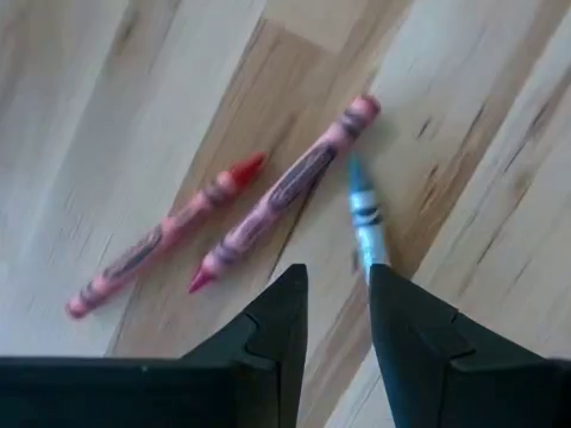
distance from camera to the red crayon at pixel (358, 117) (mm)	125
claw alignment to the red crayon at pixel (358, 117) (mm; use signs: + is right and up)	(7, 43)
